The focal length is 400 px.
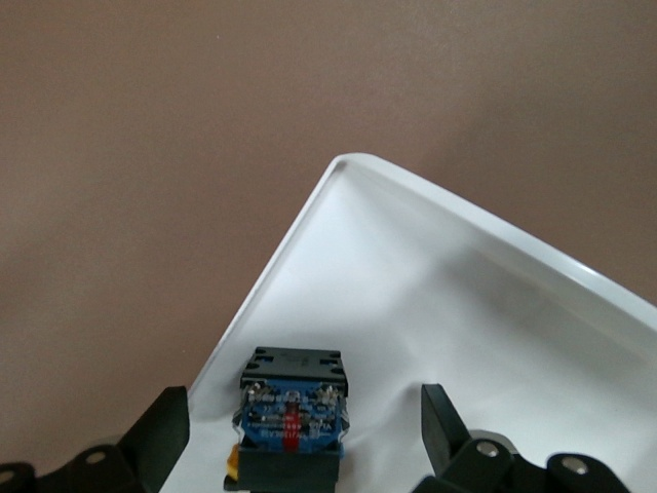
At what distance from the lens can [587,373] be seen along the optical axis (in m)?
0.150

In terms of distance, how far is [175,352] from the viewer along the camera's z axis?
0.990 ft

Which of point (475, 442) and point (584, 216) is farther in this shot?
point (584, 216)

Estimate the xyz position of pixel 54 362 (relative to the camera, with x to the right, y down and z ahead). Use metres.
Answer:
(-0.212, 0.087, 0.302)

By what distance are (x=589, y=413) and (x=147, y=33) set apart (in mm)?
336

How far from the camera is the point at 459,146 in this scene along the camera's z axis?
287 millimetres

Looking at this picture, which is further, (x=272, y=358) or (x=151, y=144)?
(x=151, y=144)

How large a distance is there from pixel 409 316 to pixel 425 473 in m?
0.067

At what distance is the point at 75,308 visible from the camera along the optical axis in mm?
297

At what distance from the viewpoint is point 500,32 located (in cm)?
27.8

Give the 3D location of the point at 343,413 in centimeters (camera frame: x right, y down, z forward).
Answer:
(0.4, 5.4, 13.1)

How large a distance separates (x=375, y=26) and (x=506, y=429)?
260 millimetres

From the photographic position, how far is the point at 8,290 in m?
0.295

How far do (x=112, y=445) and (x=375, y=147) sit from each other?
237mm

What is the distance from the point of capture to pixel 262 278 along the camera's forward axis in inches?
5.98

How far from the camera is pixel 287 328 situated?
6.07 inches

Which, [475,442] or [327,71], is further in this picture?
[327,71]

